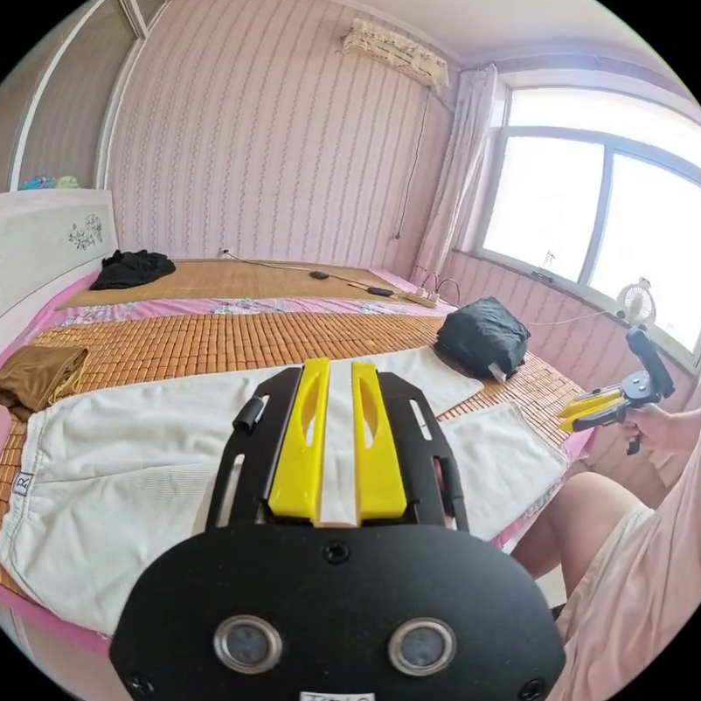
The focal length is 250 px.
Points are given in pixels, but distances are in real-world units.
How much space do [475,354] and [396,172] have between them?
1.762 metres

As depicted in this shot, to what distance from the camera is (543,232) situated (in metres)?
1.414

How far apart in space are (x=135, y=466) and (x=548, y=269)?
7.534ft

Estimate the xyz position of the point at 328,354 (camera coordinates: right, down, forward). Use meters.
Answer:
(-0.060, 0.010, 0.670)

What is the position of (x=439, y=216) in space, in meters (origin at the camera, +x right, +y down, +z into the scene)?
(0.736, -1.112, 1.803)

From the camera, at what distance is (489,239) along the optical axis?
71.28 inches

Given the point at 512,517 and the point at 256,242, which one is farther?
the point at 256,242

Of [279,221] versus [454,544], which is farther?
[279,221]

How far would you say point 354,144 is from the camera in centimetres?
148.9

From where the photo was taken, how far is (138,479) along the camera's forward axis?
0.205 metres

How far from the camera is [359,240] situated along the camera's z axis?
6.320 ft

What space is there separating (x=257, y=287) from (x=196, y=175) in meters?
1.059

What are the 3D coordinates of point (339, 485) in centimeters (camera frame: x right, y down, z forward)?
(-1.5, 18.8, 31.3)

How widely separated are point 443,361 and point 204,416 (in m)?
0.676

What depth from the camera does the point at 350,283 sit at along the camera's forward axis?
1.442 m

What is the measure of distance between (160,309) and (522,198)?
2.433 m

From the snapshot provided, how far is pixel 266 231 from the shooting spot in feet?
5.296

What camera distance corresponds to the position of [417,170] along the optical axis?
1.721m

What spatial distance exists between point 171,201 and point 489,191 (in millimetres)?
2440

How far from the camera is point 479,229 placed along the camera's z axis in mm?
1836

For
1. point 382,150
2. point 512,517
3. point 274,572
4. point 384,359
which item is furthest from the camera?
point 382,150

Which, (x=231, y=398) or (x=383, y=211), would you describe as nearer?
(x=231, y=398)

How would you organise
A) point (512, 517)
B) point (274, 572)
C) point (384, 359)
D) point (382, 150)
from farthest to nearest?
1. point (382, 150)
2. point (384, 359)
3. point (512, 517)
4. point (274, 572)
